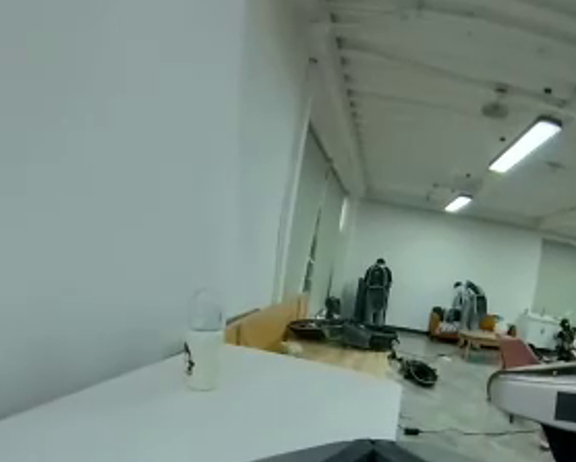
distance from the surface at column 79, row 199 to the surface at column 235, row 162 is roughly 0.77 m
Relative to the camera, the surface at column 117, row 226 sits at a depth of 0.80 m.
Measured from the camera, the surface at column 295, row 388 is 0.67 m away.
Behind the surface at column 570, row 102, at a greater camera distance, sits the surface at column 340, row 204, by 2.84 m.
